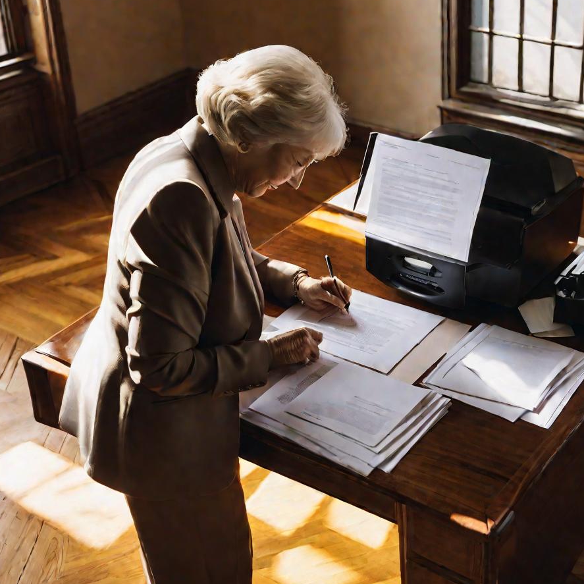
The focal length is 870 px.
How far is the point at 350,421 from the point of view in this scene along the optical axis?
1.95 m

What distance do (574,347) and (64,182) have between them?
417cm

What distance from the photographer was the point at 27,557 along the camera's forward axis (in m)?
2.85

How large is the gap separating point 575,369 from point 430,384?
355 millimetres

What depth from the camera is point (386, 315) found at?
236cm

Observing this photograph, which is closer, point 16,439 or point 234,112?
point 234,112

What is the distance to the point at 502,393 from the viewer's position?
2.03 m

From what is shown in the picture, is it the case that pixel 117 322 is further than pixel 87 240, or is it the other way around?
pixel 87 240

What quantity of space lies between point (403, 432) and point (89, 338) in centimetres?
78

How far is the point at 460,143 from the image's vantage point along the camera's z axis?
2.39 metres

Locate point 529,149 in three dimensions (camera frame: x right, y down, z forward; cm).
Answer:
(64, -38, 235)

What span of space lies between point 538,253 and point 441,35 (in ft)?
9.93

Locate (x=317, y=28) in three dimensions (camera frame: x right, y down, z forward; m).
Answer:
(0.16, -1.69, 5.57)

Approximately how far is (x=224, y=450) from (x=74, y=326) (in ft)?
2.26

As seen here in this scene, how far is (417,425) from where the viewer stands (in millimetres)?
1931

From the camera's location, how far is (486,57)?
4.99m

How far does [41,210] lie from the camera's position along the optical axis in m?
5.26

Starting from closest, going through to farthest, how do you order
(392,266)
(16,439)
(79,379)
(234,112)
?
(234,112) → (79,379) → (392,266) → (16,439)

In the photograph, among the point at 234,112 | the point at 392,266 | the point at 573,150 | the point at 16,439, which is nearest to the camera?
the point at 234,112

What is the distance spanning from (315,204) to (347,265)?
2622 mm

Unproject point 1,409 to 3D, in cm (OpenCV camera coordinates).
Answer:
(-120, 48, 358)

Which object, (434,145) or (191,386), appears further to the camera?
(434,145)

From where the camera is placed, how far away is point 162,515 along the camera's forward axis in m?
2.06
